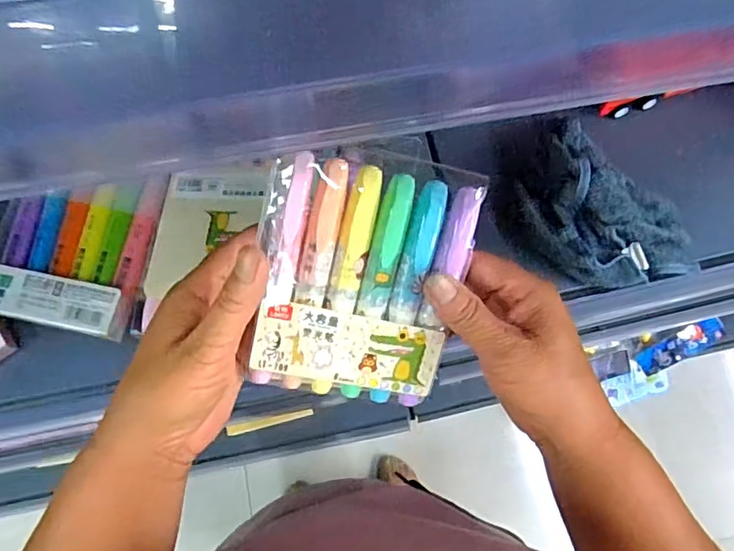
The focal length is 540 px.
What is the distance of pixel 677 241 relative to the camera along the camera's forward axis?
1023 mm

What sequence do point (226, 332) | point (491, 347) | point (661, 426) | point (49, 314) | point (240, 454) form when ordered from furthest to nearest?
point (661, 426) → point (240, 454) → point (49, 314) → point (491, 347) → point (226, 332)

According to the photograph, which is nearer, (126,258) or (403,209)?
(403,209)

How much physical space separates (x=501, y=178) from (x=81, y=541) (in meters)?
0.432

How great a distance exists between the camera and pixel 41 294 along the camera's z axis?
1.409 ft

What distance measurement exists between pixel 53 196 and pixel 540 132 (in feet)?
1.406

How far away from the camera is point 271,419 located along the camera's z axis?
124.1cm

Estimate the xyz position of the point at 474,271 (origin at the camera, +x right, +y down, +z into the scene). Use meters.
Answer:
(0.067, -0.003, 0.336)

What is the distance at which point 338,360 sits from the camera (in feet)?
1.079

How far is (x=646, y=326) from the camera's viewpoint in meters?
1.207

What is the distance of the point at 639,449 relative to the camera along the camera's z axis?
31.2 cm

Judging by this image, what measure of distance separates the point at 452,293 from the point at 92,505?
0.218 m

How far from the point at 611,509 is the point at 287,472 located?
3.819 ft

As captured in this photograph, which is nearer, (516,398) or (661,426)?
(516,398)

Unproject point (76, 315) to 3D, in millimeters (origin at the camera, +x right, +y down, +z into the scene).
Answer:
(-227, 31, 424)

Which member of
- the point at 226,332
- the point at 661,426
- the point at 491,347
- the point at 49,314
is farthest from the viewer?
the point at 661,426

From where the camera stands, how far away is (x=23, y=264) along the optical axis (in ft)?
1.474

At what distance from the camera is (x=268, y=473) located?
4.428ft

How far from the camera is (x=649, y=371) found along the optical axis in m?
1.247

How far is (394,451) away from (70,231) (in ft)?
3.470

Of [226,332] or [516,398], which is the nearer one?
[226,332]

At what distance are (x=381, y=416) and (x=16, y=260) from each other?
935 mm

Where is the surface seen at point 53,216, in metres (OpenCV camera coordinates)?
(-0.266, -0.050, 0.460)
